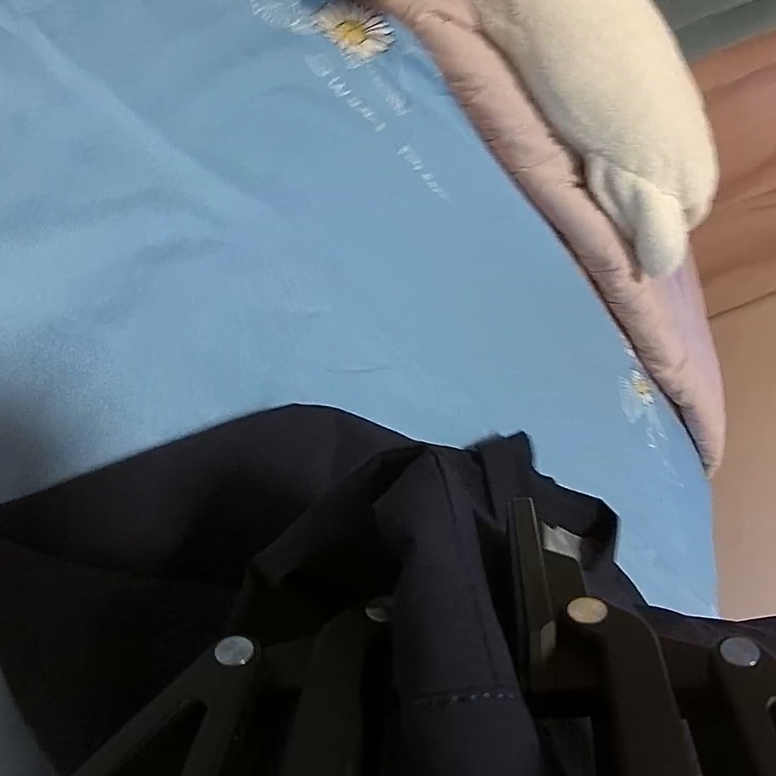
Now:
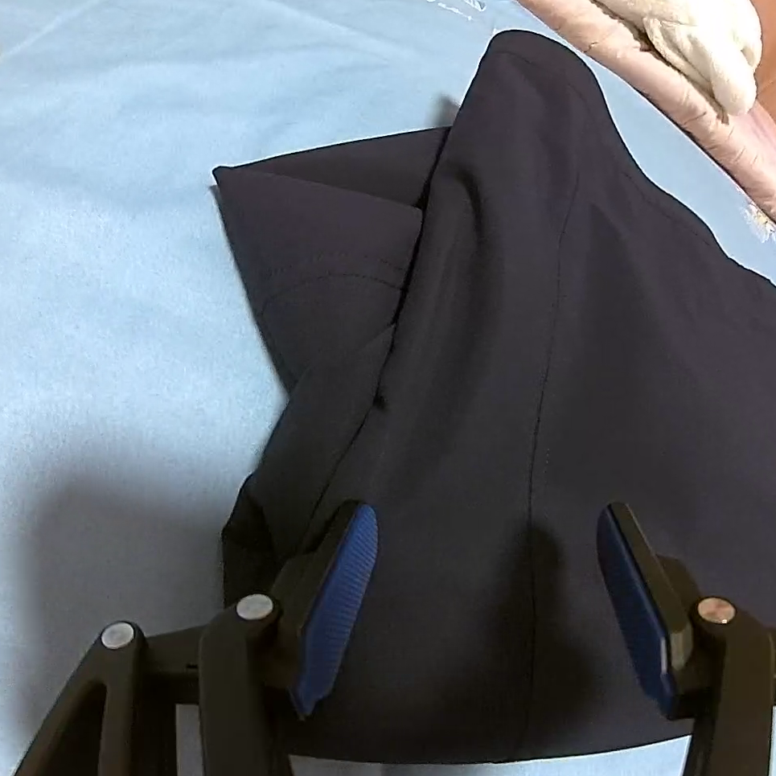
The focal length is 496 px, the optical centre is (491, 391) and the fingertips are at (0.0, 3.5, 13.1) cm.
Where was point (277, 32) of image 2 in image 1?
[95, 170]
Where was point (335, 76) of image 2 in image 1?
[134, 272]
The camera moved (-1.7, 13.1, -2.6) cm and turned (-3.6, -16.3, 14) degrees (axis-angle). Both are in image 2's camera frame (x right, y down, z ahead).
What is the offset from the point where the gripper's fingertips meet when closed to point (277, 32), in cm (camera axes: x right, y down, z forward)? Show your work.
Same point in image 1: (95, 170)
Lens distortion: too large to triangulate
Estimated depth ≈ 18.5 cm
Right of the camera ≈ -10.9 cm
Down from the camera ≈ -18.3 cm
Offset = (right, down, depth) − fingertips = (-10.9, -18.3, 18.5) − (0.0, 3.5, 13.1) = (-10.9, -21.8, 5.4) cm
Would the fingertips close on that exact spot? no
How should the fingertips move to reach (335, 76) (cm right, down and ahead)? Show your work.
Same point in image 1: (134, 272)
Lens distortion: too large to triangulate
Estimated depth ≈ 19.8 cm
Right of the camera ≈ -7.7 cm
Down from the camera ≈ -15.4 cm
Offset = (right, down, depth) − fingertips = (-7.7, -15.4, 19.8) − (0.0, 3.5, 13.1) = (-7.7, -18.9, 6.7) cm
Would the fingertips close on that exact spot? no
